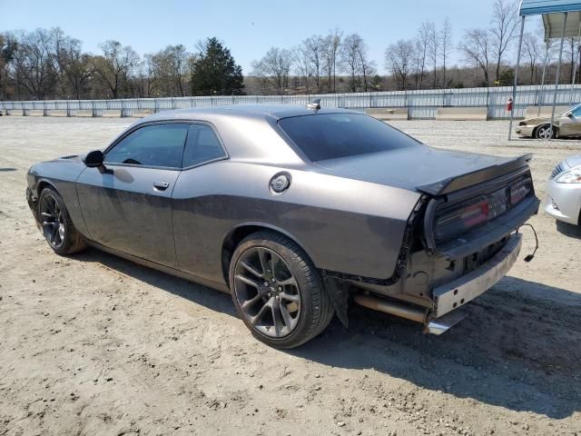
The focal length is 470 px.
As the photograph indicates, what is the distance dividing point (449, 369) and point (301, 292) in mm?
1020

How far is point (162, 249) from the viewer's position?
3793 mm

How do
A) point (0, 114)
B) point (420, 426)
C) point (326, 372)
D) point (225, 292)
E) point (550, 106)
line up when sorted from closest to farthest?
1. point (420, 426)
2. point (326, 372)
3. point (225, 292)
4. point (550, 106)
5. point (0, 114)

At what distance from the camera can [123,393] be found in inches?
109

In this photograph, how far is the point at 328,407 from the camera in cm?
259

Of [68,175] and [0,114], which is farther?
[0,114]

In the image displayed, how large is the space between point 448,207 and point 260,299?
140 centimetres

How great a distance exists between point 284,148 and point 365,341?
56.1 inches

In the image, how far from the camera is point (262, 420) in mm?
2520

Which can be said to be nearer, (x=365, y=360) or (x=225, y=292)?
(x=365, y=360)

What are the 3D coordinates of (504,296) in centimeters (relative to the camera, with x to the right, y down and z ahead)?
(174, 64, 384)

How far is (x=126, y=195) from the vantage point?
395cm

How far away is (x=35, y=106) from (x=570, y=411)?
56.6 metres

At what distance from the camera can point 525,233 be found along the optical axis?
550cm

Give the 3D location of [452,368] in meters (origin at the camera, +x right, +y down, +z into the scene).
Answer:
(1.00, 0.92, 2.90)

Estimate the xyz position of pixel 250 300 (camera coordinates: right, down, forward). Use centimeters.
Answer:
(-28, 57, 328)

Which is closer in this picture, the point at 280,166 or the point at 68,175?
the point at 280,166

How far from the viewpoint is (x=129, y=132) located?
426cm

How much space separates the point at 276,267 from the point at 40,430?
157 centimetres

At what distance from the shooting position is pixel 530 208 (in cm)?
338

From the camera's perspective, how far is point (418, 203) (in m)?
2.45

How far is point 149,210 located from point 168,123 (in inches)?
29.5

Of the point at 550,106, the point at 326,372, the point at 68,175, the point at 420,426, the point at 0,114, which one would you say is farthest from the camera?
the point at 0,114
